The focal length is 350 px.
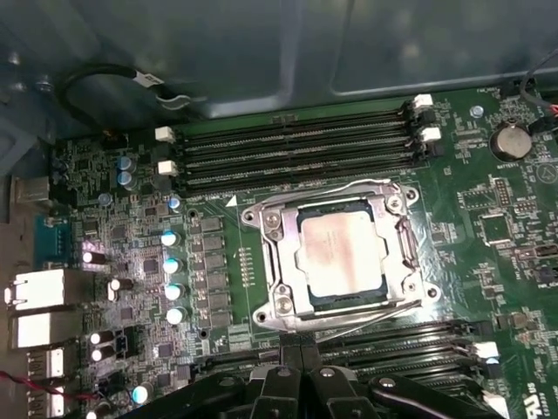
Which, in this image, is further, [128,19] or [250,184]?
[250,184]

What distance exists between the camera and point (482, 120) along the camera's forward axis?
21.3cm

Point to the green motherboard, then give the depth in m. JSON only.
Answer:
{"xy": [488, 218], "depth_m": 0.201}

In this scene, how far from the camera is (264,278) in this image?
0.633 ft

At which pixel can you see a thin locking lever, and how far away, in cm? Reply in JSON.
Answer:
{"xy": [383, 316], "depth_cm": 18.7}

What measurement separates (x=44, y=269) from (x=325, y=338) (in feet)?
0.514

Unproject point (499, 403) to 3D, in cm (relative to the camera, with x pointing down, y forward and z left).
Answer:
(9.0, 16.2, -10.5)

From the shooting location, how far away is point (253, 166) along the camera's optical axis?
203mm

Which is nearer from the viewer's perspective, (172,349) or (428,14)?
(428,14)

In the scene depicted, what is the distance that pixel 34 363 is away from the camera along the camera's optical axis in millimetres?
169

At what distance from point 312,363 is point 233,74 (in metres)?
0.142

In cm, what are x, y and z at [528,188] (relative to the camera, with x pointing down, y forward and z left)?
(-1.5, 20.5, -15.0)

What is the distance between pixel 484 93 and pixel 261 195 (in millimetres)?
156

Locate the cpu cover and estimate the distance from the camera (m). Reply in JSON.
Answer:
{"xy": [398, 253], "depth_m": 0.190}

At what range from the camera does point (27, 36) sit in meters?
0.133

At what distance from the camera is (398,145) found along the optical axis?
205 mm

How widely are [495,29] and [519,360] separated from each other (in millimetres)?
173

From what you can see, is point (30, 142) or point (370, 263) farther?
point (370, 263)

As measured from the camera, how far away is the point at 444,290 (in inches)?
7.57

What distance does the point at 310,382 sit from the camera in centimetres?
10.8
